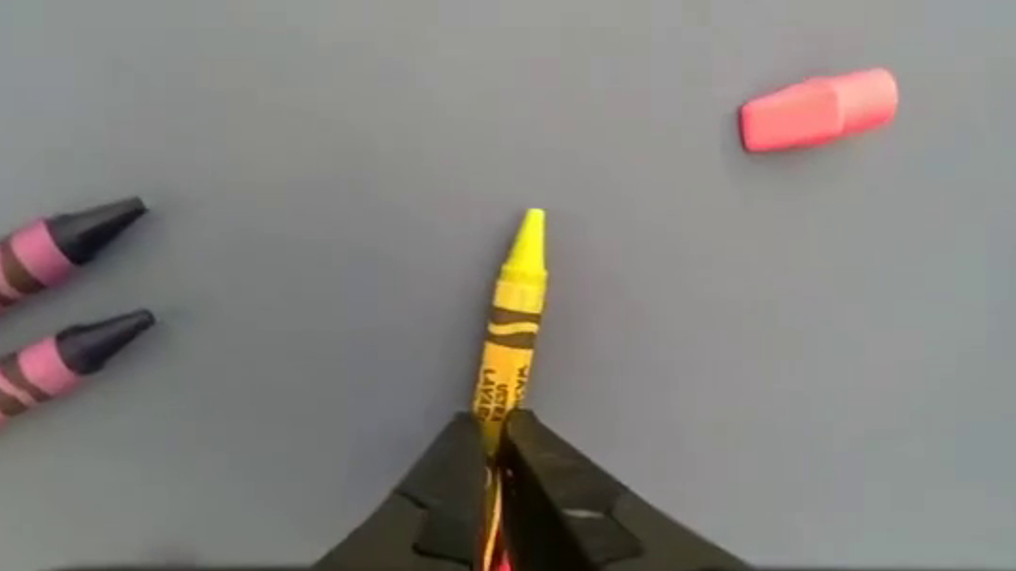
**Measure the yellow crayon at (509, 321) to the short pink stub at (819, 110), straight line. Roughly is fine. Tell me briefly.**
Between the yellow crayon at (509, 321) and the short pink stub at (819, 110), the distance is 7cm.

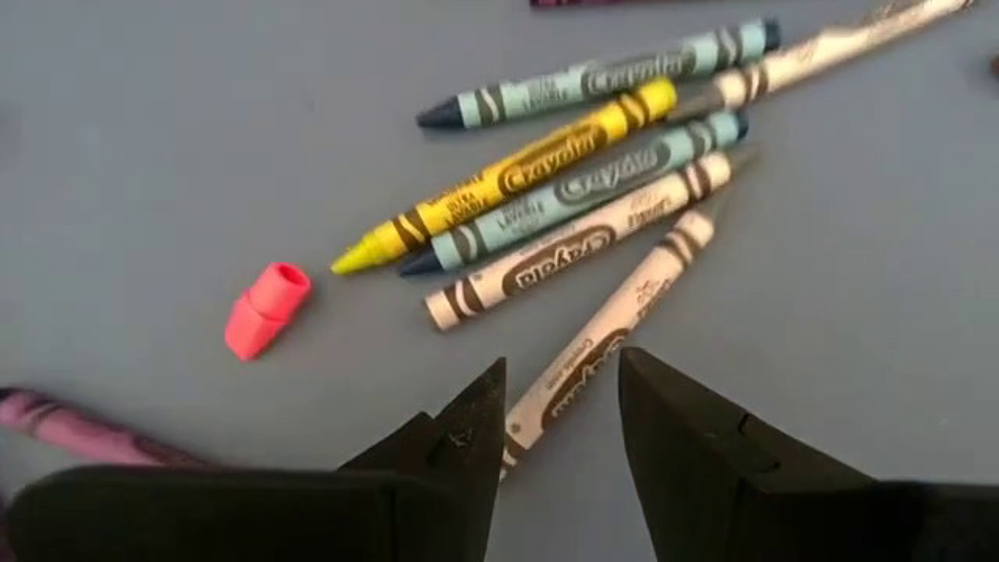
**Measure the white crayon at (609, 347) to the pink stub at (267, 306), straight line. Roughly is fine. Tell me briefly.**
Between the white crayon at (609, 347) and the pink stub at (267, 306), the distance is 8cm.

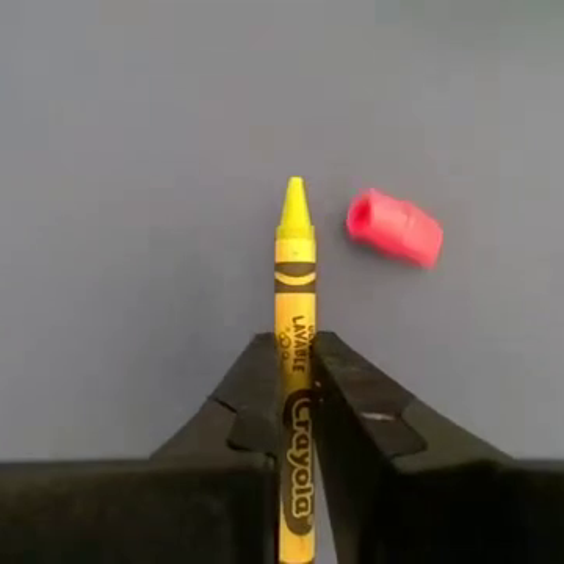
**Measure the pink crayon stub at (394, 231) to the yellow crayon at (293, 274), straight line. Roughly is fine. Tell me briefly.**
Between the pink crayon stub at (394, 231) and the yellow crayon at (293, 274), the distance is 3cm.

